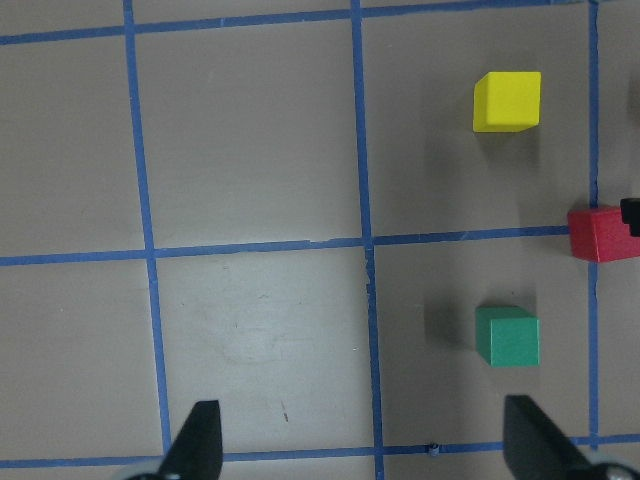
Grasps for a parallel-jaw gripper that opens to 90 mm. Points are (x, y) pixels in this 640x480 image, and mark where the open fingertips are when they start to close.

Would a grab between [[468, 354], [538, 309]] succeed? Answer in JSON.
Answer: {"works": true}

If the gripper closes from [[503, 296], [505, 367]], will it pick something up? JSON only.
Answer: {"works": true}

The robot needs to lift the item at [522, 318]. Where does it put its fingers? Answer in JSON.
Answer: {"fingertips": [[466, 335], [542, 330]]}

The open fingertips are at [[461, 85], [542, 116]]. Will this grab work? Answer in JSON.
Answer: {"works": true}

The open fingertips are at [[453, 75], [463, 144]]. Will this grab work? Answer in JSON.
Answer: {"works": false, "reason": "misses"}

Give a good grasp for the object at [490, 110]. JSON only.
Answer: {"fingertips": [[458, 111], [546, 101]]}

